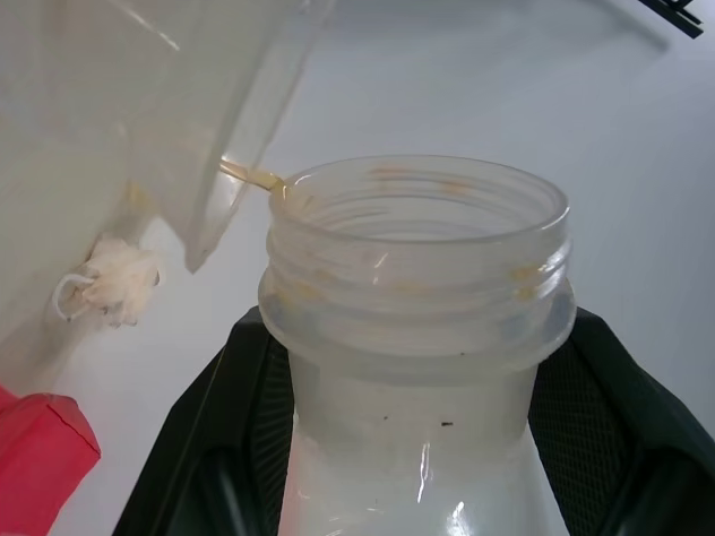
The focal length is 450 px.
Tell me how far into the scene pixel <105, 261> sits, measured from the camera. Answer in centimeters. 52.0 centimeters
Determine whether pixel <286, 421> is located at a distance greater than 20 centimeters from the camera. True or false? false
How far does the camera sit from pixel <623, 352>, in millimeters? 69 millimeters
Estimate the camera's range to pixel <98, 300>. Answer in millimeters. 518 millimeters
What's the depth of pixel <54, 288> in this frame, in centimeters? 46.4 centimeters
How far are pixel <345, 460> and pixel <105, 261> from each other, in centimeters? 52.8 centimeters
